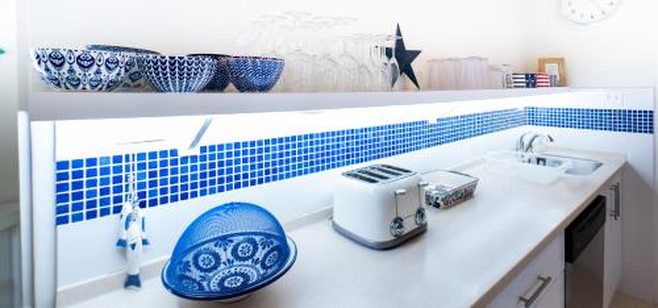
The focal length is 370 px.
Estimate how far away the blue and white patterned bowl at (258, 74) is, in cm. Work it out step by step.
Opposite edges: (226, 65), (284, 65)
Physical size ≈ 14.3 cm
Size in pixels = 284 - 226 = 58 px
Distance from the camera = focal length × physical size / size in pixels = 370 × 14.3 / 58 = 91.2 cm
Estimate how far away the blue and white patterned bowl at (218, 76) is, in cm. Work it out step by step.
Opposite edges: (188, 55), (229, 55)
Physical size ≈ 9.9 cm
Size in pixels = 229 - 188 = 41 px
Distance from the camera = focal length × physical size / size in pixels = 370 × 9.9 / 41 = 89.3 cm
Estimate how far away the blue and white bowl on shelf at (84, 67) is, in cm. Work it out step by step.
Opposite edges: (34, 65), (137, 69)
Physical size ≈ 19.2 cm
Size in pixels = √((137 - 34)² + (69 - 65)²) = 103 px
Distance from the camera = focal length × physical size / size in pixels = 370 × 19.2 / 103 = 69.0 cm
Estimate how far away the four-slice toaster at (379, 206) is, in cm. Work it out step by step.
Opposite edges: (331, 215), (427, 215)
Physical size ≈ 32.6 cm
Size in pixels = 427 - 331 = 96 px
Distance from the camera = focal length × physical size / size in pixels = 370 × 32.6 / 96 = 125.6 cm
